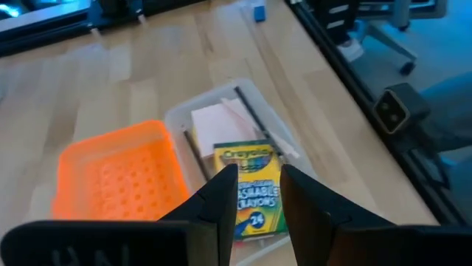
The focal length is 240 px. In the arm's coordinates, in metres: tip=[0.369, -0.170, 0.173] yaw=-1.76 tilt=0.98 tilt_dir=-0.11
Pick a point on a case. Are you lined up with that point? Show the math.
Case: at (222, 111)
Spot straight below the gripper: (268, 250)
Gap right in the picture ≈ -0.050 m
Gap up in the picture ≈ 0.173 m
Picture right, in the arm's axes = (cos(yaw), sin(yaw)) = (cos(-1.76), sin(-1.76)) = (-0.188, -0.982)
Picture up, in the arm's axes = (-sin(yaw), cos(yaw)) = (0.982, -0.188)
Move = gap right × picture right + gap up × picture up = -0.050 × (-0.188, -0.982) + 0.173 × (0.982, -0.188) = (0.179, 0.017) m
Goal = tip + move = (0.369, -0.170) + (0.179, 0.017) = (0.548, -0.153) m
Distance to move = √(0.179² + 0.017²) = 0.180 m
Lined up (within 0.02 m)? 0.180 ≥ 0.02, so no
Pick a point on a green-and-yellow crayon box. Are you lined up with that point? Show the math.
Green-and-yellow crayon box: at (254, 193)
Spot straight below the gripper: (268, 250)
Gap right in the picture ≈ -0.010 m
Gap up in the picture ≈ 0.047 m
Picture right, in the arm's axes = (cos(yaw), sin(yaw)) = (cos(-1.76), sin(-1.76)) = (-0.188, -0.982)
Picture up, in the arm's axes = (-sin(yaw), cos(yaw)) = (0.982, -0.188)
Move = gap right × picture right + gap up × picture up = -0.010 × (-0.188, -0.982) + 0.047 × (0.982, -0.188) = (0.048, 0.001) m
Goal = tip + move = (0.369, -0.170) + (0.048, 0.001) = (0.417, -0.169) m
Distance to move = √(0.048² + 0.001²) = 0.048 m
Lined up (within 0.02 m)? 0.048 ≥ 0.02, so no
